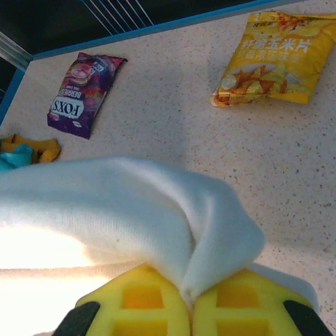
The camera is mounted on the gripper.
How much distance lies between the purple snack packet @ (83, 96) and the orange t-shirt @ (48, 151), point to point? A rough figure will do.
0.11 metres.
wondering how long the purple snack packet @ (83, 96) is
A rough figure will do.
0.16 metres.
